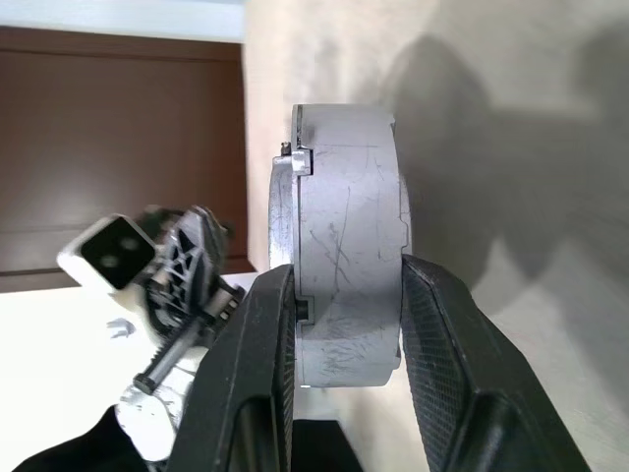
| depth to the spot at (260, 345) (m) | 0.067 |
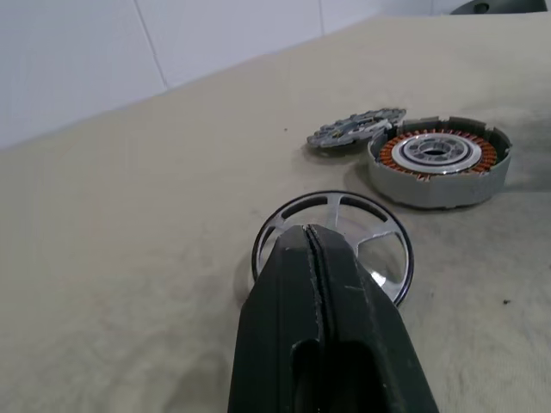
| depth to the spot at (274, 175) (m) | 0.300 |
